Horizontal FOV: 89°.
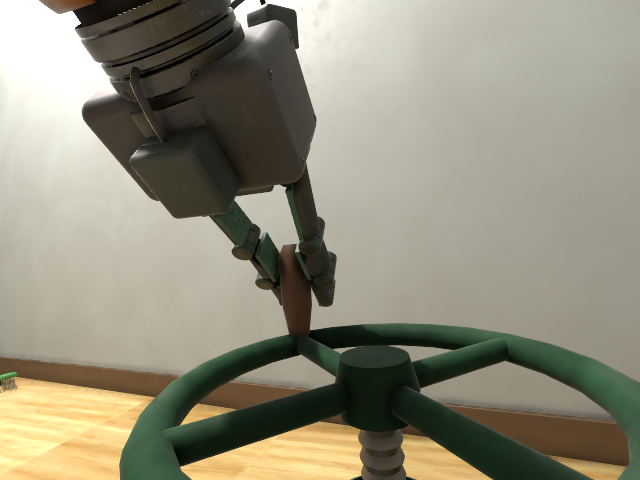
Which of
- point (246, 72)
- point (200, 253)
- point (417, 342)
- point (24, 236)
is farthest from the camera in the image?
point (24, 236)

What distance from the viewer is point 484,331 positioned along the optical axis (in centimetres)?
22.5

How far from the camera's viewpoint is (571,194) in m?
0.66

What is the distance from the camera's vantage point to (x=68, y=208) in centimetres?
132.1

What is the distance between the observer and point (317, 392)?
5.99 inches

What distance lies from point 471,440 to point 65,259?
163.2 centimetres

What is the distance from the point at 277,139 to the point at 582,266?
74.6 cm

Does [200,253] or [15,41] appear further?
[15,41]

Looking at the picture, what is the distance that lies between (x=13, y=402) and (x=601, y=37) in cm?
197.5

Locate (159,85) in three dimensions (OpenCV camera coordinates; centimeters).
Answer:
(-6.4, -6.1, 12.9)

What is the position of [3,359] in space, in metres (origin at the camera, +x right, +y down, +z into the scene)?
(-1.446, 0.546, 1.490)

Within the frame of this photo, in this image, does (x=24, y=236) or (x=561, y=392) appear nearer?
(x=561, y=392)

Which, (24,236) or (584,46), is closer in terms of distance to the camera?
(584,46)

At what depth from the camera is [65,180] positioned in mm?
1330

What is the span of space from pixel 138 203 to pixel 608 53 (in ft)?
4.38

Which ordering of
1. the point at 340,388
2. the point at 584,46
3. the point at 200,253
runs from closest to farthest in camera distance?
the point at 340,388 → the point at 584,46 → the point at 200,253

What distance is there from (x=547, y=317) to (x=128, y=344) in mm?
1281

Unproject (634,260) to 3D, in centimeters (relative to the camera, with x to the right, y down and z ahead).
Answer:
(59.5, 3.9, 61.7)

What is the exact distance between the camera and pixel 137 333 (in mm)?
1156

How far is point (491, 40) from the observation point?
2.346 ft

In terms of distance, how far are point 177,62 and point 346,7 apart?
2.986ft

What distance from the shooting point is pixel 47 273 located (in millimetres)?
1377

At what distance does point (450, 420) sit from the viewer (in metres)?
0.12
